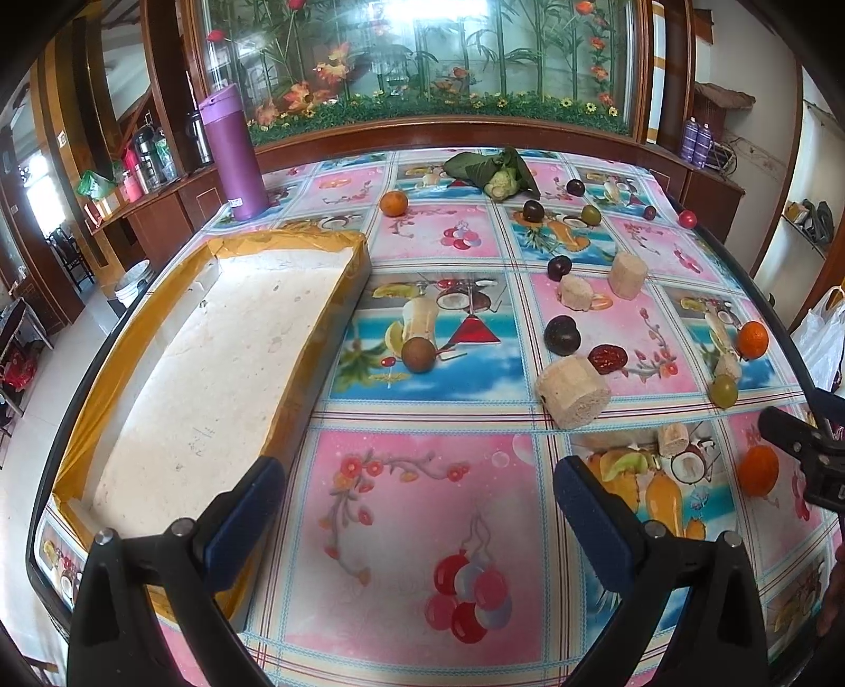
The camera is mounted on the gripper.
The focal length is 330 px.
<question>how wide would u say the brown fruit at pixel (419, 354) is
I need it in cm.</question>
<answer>2.1 cm</answer>
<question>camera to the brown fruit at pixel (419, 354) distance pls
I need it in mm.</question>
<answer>193 mm</answer>
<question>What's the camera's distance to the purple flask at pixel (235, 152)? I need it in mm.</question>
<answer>339 mm</answer>
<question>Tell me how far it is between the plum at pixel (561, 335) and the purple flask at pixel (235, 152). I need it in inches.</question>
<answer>18.8 in</answer>
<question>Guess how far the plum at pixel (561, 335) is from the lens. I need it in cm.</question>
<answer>19.4 cm</answer>
